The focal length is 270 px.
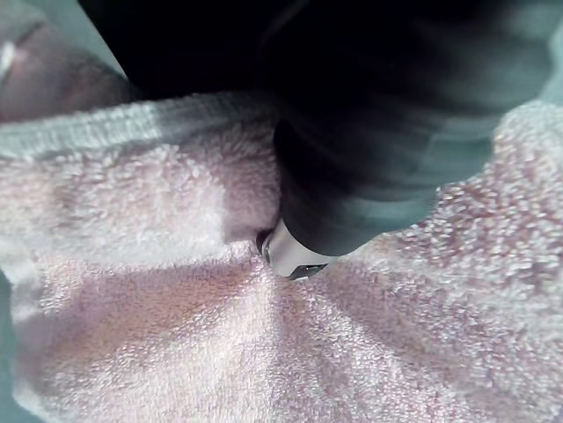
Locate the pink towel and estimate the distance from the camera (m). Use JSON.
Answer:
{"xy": [176, 336], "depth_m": 0.108}

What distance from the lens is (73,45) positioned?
12.1cm

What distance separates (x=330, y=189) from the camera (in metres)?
0.069

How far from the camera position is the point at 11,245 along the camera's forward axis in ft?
0.357

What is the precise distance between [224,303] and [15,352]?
0.301ft

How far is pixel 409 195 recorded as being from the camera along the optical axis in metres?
0.066

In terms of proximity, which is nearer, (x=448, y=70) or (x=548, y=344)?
(x=448, y=70)

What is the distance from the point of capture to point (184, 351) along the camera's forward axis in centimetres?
10.8

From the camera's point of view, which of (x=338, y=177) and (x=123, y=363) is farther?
(x=123, y=363)

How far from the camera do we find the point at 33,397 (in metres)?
0.105

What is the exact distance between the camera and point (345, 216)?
7.3 centimetres

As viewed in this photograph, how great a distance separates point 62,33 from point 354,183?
0.512 feet

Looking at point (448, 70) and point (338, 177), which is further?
point (338, 177)

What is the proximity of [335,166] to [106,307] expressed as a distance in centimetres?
11.1

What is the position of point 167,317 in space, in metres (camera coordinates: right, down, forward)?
(-0.050, 0.040, 0.109)

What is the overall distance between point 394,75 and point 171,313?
112mm

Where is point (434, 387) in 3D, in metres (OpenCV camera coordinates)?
(0.058, 0.066, 0.104)

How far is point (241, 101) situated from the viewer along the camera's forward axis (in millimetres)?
93
